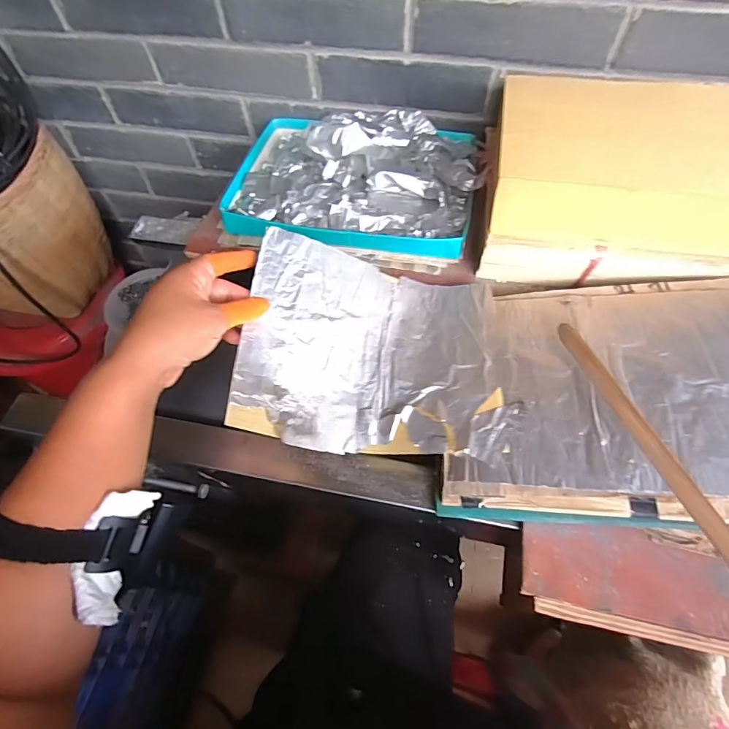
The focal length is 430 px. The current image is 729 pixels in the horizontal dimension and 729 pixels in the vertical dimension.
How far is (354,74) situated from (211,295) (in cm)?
40.3

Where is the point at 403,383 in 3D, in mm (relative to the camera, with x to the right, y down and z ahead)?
(38, 18, 411)

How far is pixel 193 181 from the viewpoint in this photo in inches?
31.37

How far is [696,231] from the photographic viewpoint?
398 millimetres

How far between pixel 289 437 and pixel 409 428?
108mm

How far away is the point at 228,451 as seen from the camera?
1.836 feet

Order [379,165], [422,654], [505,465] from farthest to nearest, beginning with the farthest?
1. [379,165]
2. [422,654]
3. [505,465]

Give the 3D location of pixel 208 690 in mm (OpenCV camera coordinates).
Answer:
(-285, 596, 781)

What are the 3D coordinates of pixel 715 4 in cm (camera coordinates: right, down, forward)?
(35.9, -36.8, 43.7)

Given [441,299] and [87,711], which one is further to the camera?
[87,711]

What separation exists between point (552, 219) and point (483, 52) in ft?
0.84

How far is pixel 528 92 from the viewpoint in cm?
46.4

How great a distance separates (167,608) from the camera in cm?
69.1

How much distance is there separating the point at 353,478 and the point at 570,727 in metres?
0.30

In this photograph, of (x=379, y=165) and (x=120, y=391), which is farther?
(x=379, y=165)

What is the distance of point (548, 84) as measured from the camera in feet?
1.58

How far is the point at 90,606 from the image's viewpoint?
10.29 inches

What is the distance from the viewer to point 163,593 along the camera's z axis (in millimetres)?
656

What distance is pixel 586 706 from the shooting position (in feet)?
1.32

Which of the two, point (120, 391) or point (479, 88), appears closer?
point (120, 391)

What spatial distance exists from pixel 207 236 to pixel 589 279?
459 millimetres

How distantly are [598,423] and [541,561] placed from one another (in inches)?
4.78

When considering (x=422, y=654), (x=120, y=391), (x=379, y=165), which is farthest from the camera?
(x=379, y=165)
